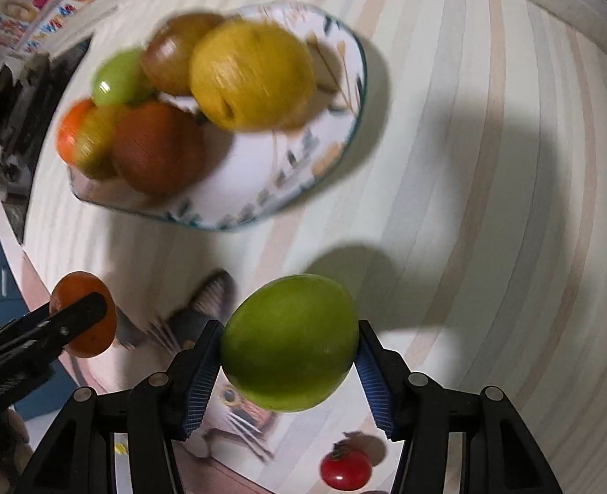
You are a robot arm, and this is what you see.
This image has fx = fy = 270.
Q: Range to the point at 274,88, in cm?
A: Approx. 10 cm
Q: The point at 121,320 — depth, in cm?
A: Approx. 19 cm
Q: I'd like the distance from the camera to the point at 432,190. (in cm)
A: Approx. 13 cm
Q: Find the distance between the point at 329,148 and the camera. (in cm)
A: Approx. 12 cm
